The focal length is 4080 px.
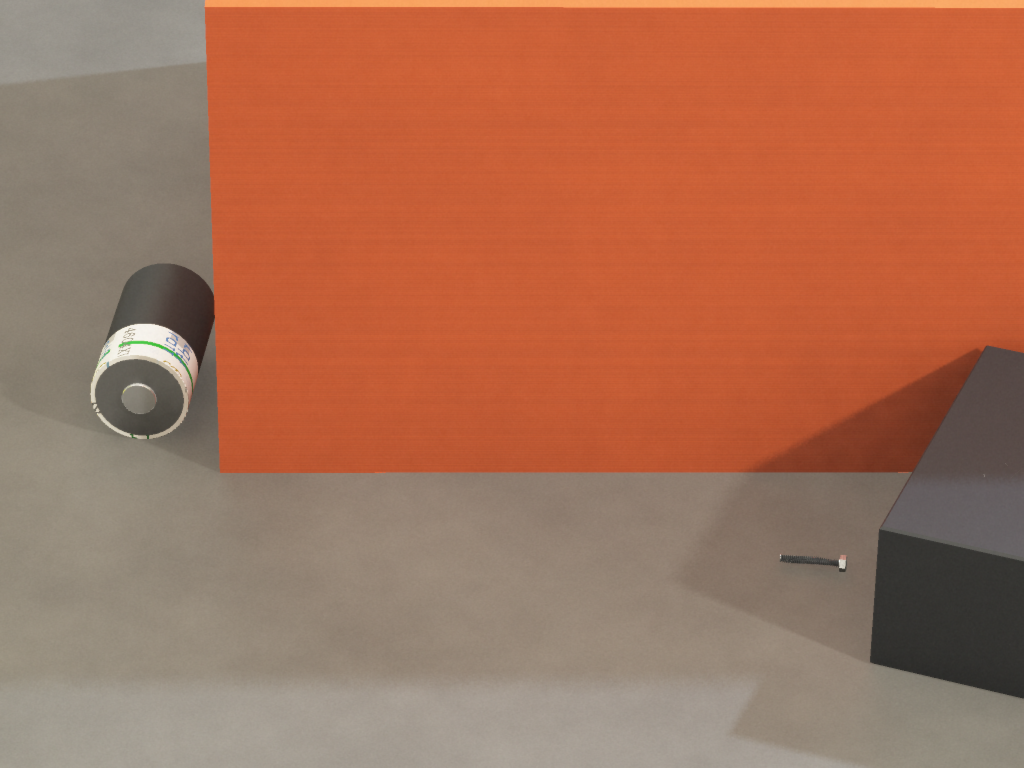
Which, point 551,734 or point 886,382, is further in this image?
point 886,382

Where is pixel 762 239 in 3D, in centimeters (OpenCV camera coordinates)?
(8.0, -4.6, 129.6)

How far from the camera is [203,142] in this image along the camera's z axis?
5.031 feet

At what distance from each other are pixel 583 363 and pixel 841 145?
11.3cm

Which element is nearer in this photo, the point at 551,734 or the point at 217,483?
the point at 551,734

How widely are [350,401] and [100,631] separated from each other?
121 mm

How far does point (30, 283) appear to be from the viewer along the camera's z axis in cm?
144.2

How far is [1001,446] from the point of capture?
1.26 m

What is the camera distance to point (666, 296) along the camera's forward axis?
1.31m

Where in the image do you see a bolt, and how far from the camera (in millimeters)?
[817,561], 1293 millimeters

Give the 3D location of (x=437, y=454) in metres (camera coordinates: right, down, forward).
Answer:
(-0.024, 0.023, 1.336)

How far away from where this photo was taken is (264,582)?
4.215 ft

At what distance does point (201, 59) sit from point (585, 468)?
329 mm

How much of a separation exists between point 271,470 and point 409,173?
120mm

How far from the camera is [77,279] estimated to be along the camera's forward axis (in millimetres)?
1445

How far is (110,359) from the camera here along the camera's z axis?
1.34m

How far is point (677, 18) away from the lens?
1255 millimetres
